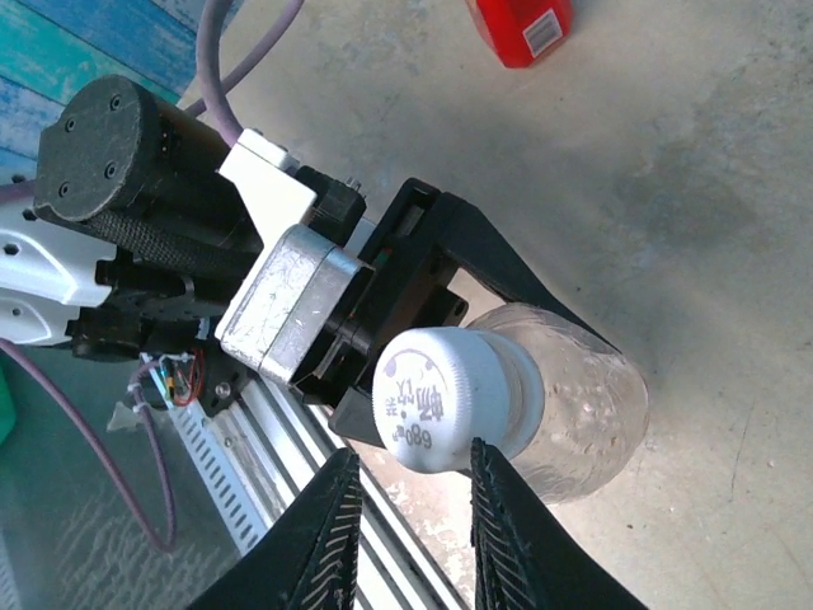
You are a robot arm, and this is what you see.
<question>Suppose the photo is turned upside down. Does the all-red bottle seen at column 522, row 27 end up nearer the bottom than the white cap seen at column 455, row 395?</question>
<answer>yes</answer>
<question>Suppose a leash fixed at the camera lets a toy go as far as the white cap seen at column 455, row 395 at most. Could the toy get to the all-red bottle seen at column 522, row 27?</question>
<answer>no</answer>
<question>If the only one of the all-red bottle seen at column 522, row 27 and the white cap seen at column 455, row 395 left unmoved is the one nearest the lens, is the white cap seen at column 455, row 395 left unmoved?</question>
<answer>yes</answer>
